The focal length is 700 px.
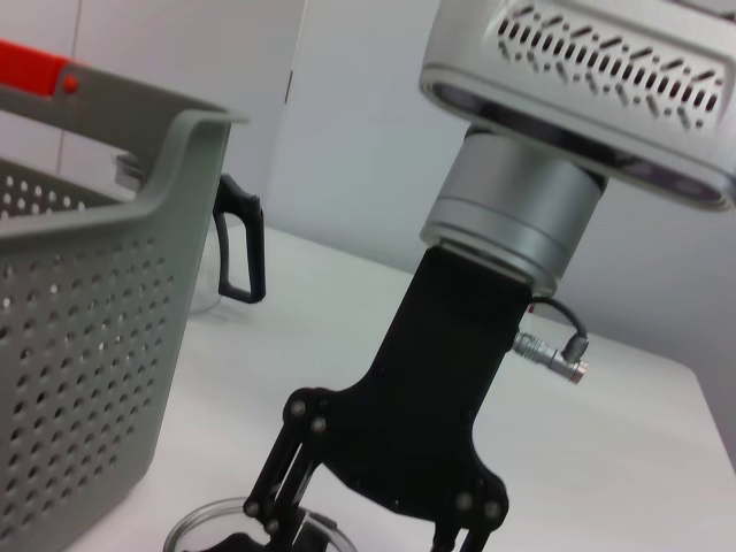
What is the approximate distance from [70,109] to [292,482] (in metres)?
0.239

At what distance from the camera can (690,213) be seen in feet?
2.808

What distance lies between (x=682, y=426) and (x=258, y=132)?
0.591m

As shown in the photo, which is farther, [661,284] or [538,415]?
[661,284]

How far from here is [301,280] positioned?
2.532 feet

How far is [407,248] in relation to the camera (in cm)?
95.1

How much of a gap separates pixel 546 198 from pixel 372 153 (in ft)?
2.306

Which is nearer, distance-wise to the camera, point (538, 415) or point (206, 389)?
point (206, 389)

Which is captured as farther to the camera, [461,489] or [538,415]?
[538,415]

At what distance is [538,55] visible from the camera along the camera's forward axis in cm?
21.4

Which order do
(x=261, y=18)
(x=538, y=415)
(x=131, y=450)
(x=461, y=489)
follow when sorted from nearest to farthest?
(x=461, y=489), (x=131, y=450), (x=538, y=415), (x=261, y=18)

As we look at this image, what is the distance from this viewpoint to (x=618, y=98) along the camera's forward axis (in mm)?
209

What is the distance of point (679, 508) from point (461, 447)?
30.3 cm

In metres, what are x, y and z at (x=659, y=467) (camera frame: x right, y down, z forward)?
(0.228, 0.143, 0.539)

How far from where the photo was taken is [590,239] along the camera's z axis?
0.892m

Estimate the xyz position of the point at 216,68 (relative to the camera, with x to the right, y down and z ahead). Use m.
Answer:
(-0.156, -0.231, 0.768)

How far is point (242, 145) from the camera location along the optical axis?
0.875 meters

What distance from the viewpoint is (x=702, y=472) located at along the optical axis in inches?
21.78

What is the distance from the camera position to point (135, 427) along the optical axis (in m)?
0.321

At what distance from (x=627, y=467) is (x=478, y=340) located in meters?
0.328

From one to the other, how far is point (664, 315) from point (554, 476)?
1.599 feet

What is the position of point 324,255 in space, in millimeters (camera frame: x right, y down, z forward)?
(-45, -31, 895)

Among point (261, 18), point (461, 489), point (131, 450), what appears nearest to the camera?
point (461, 489)
